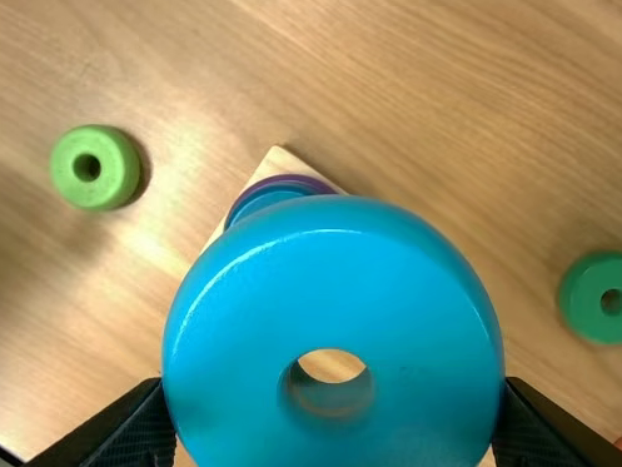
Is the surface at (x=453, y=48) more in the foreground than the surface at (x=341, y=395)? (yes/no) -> No.
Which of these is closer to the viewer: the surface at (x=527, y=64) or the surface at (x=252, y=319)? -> The surface at (x=252, y=319).
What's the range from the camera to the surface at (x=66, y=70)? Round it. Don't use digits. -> Thirty-one centimetres.
